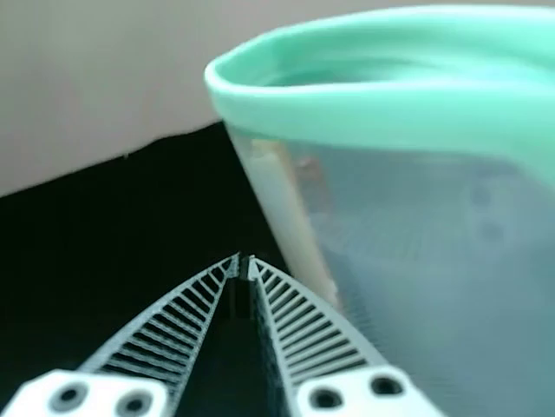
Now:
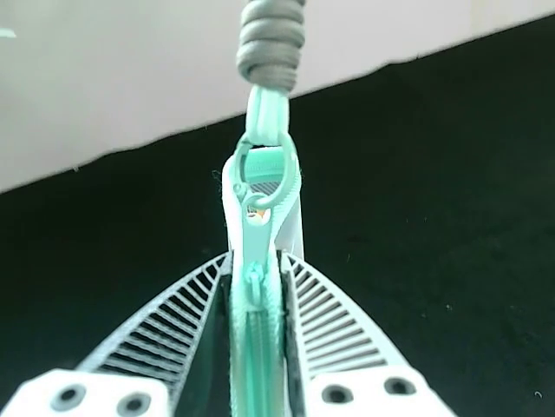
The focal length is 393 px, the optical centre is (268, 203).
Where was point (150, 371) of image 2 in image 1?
on the gripper
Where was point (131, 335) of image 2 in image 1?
on the gripper
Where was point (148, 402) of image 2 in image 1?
on the gripper
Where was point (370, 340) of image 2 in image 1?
on the gripper
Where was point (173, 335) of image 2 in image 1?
on the gripper
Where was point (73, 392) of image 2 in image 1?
on the gripper
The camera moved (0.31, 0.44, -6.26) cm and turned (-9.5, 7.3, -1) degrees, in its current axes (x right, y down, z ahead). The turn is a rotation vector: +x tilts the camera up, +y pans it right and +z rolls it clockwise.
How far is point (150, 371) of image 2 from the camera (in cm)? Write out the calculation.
In image 1: it moves with the camera, so can't triangulate
Depth ≈ 8.4 cm
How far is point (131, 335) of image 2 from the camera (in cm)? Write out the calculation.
In image 1: it moves with the camera, so can't triangulate
Depth ≈ 9.3 cm
